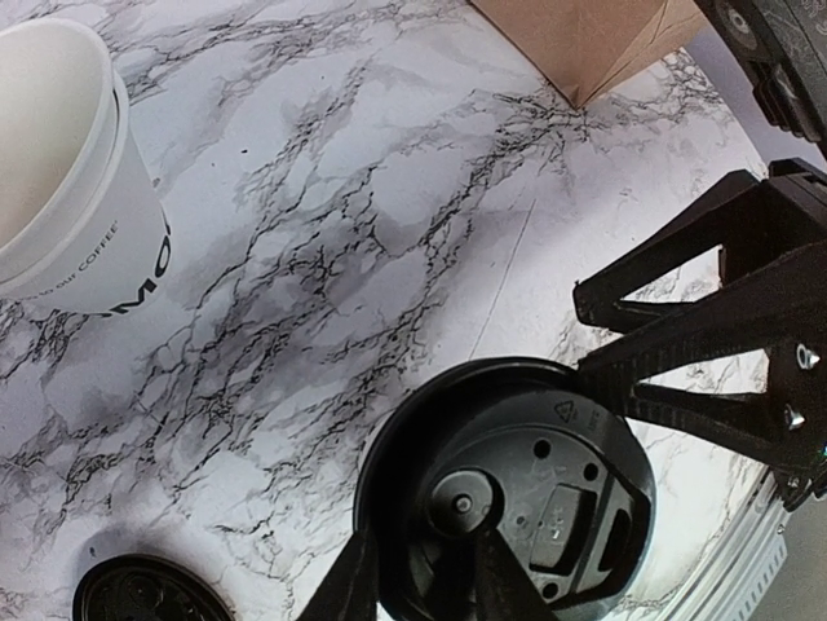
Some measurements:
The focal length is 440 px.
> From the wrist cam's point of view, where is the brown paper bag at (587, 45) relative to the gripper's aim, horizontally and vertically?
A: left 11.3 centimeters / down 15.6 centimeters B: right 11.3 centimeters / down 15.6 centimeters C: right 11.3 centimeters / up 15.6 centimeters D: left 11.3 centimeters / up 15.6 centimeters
C: right 11.3 centimeters / up 15.6 centimeters
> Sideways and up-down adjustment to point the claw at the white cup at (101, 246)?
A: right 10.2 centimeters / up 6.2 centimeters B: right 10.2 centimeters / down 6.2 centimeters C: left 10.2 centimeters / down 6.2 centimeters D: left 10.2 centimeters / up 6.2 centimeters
D: left 10.2 centimeters / up 6.2 centimeters
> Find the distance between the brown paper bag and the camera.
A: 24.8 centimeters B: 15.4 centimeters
A: 24.8 centimeters
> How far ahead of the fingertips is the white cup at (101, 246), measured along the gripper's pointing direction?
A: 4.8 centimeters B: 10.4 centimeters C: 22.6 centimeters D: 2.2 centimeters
A: 4.8 centimeters
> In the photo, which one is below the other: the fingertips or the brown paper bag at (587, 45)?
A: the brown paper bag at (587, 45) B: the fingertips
B: the fingertips
